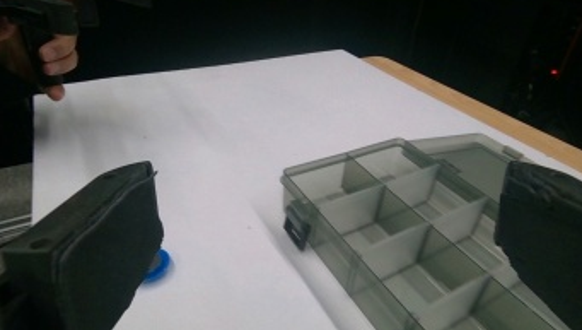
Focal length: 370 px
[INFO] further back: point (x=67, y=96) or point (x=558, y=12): Point (x=558, y=12).
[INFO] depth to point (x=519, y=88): 1.73 m.
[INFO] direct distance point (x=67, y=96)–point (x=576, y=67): 1.92 m.
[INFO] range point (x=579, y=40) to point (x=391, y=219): 1.81 m.
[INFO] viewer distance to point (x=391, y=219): 0.29 m.
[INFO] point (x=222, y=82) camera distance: 0.54 m.
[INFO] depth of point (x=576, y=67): 1.59 m.
